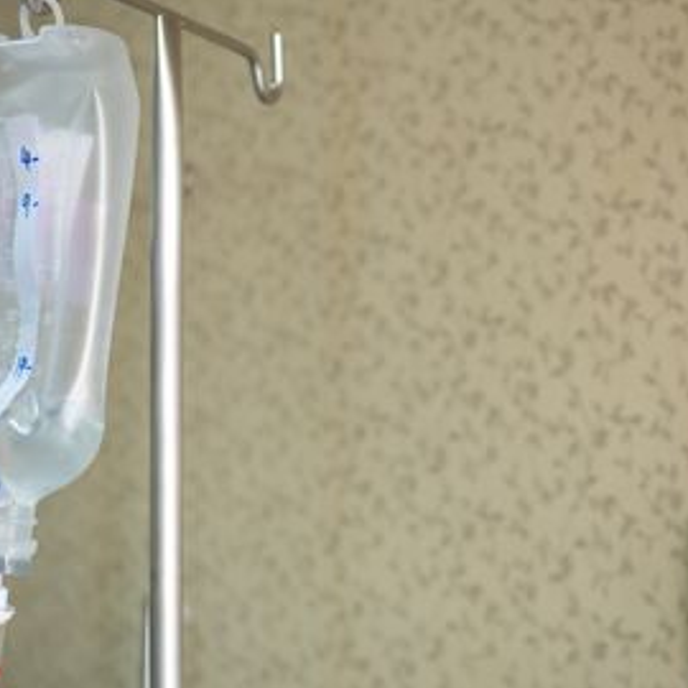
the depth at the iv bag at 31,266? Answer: It's about 1.104 m away.
